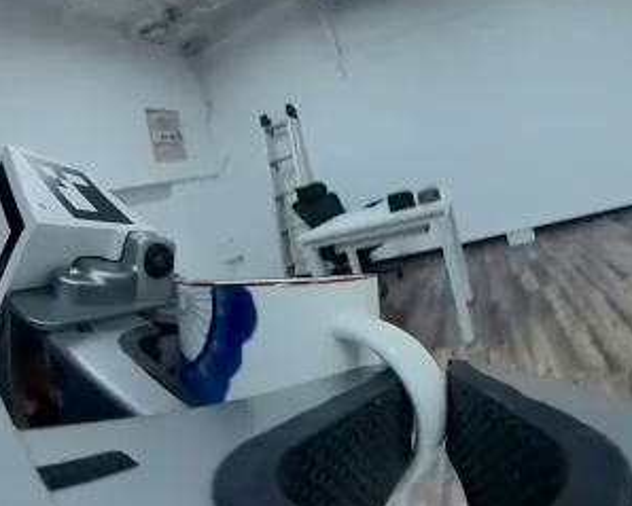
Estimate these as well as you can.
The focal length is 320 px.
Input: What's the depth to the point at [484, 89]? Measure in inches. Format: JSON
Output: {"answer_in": 96.6}
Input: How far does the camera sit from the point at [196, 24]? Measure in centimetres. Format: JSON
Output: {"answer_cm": 317.8}
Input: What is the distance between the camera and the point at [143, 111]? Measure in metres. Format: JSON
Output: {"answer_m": 3.084}
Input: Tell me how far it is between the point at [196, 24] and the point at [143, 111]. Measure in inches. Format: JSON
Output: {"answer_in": 45.6}
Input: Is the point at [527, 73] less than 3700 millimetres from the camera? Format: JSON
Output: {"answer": true}
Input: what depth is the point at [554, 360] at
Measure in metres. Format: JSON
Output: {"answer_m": 1.133}
